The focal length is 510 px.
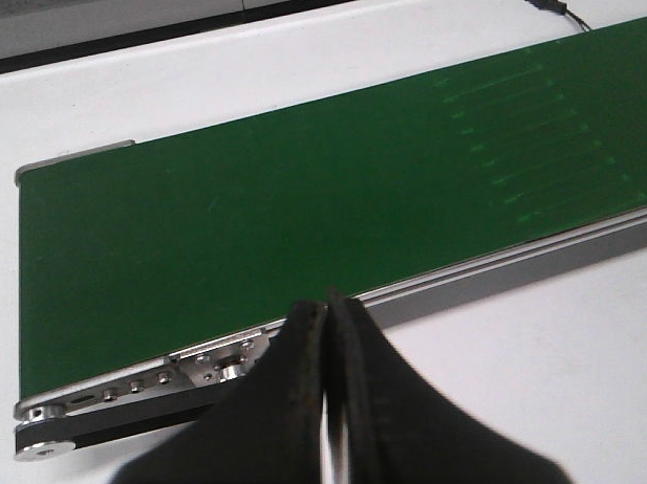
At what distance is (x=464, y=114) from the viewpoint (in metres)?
0.349

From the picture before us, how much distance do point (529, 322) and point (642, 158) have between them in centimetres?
12.7

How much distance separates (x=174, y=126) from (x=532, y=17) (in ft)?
1.180

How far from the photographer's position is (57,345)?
0.917 ft

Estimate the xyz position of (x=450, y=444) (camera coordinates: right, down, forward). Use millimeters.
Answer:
(15, 24, 64)

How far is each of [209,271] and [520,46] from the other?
37.0 centimetres

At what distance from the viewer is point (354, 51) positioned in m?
0.483

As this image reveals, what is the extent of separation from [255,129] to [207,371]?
0.160 meters

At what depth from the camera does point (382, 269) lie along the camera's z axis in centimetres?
29.6

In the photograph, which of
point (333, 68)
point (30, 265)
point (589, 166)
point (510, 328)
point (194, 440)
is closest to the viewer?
point (194, 440)

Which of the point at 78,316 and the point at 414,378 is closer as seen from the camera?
the point at 414,378

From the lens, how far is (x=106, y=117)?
448 millimetres

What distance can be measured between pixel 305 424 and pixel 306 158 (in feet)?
0.911

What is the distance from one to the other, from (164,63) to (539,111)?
336mm

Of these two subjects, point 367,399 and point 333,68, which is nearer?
point 367,399

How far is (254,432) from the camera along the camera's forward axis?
6.7 cm

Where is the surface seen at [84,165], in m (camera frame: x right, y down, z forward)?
(-0.157, -0.051, 0.337)

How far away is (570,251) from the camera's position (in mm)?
373

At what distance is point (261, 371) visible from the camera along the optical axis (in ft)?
0.281

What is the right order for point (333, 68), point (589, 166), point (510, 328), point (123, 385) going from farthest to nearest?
point (333, 68) → point (510, 328) → point (589, 166) → point (123, 385)

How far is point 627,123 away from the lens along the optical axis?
34.1 cm

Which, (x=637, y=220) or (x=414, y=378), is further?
(x=637, y=220)

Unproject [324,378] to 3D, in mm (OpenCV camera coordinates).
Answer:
(0, 28, 105)
